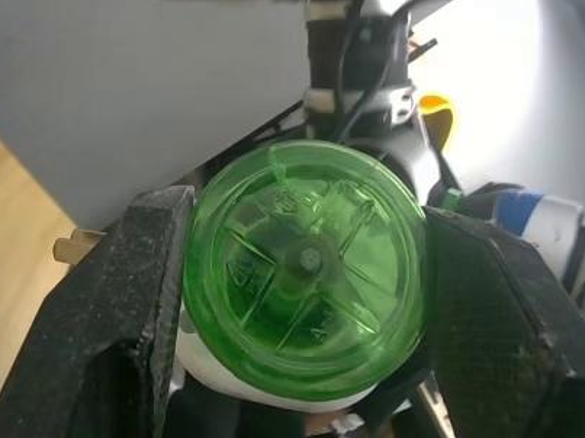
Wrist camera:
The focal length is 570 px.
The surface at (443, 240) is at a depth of 3.8in.
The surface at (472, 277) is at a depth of 3.3in.
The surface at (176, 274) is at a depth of 3.3in.
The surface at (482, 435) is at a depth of 3.0in.
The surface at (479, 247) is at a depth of 3.3in.
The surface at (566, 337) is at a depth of 2.6in.
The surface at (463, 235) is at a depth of 3.5in.
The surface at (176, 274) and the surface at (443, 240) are 1.7in apart.
